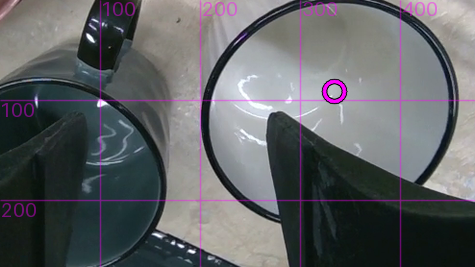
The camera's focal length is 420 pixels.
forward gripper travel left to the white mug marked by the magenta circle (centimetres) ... 6.4
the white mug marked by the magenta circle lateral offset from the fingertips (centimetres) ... right 9.0
